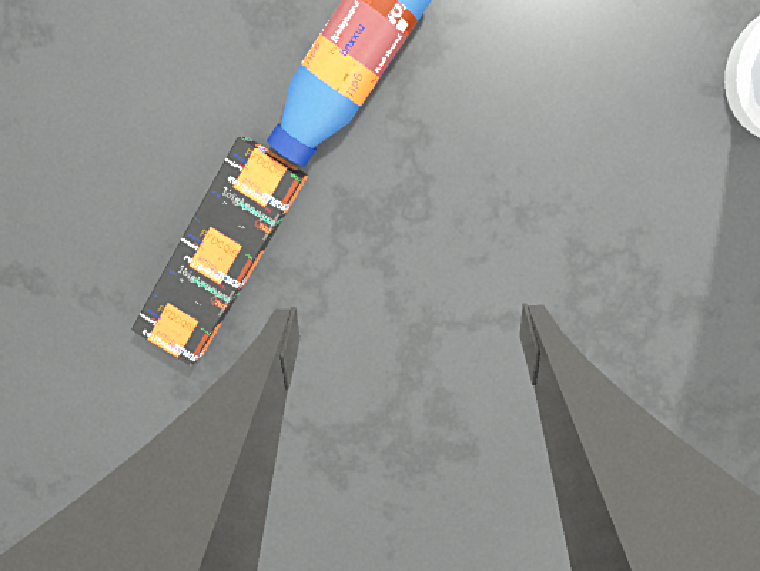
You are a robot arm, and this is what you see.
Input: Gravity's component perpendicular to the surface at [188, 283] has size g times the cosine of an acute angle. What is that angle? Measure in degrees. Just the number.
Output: 0
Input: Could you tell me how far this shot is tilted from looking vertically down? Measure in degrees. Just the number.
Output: 15
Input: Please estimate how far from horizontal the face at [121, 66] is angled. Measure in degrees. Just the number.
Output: 0
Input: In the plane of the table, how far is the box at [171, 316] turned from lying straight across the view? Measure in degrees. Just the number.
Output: 58
